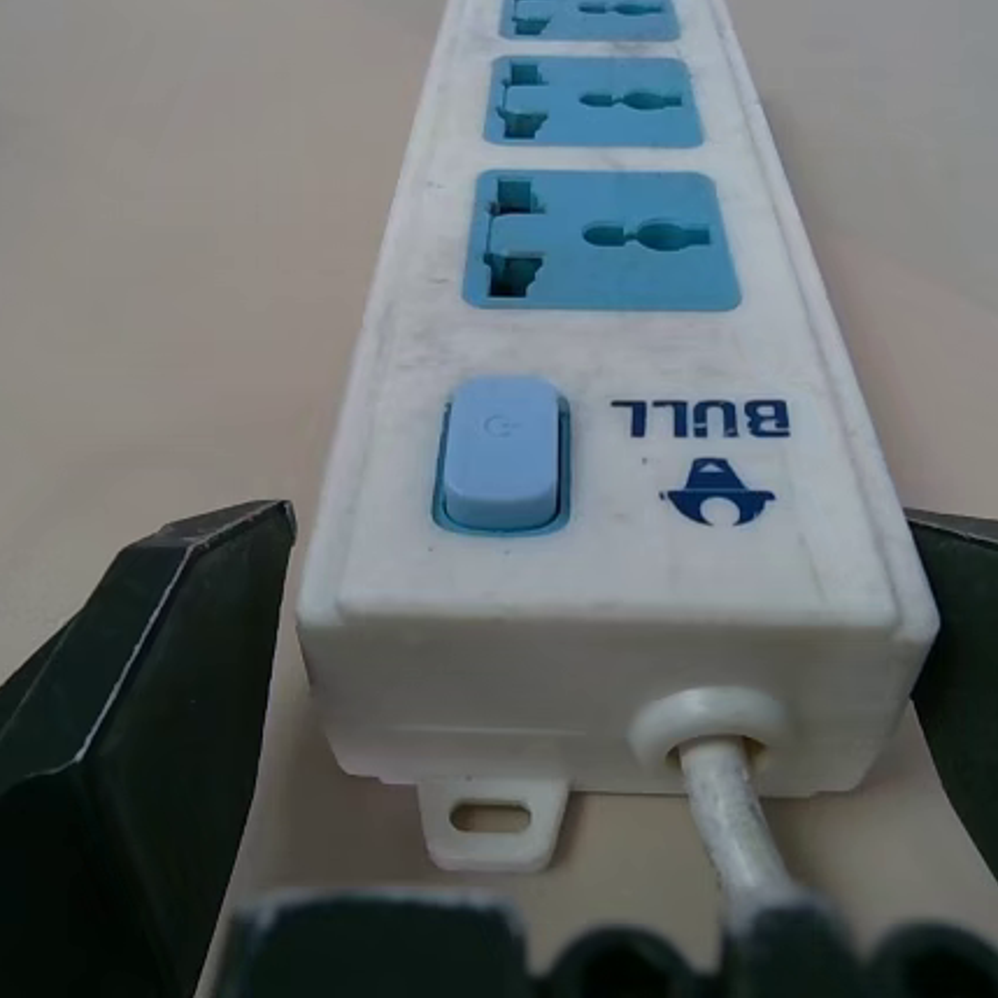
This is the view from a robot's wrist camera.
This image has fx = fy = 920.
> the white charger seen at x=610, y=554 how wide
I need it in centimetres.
approx. 5.6 cm
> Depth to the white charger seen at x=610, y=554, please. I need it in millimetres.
approx. 80 mm
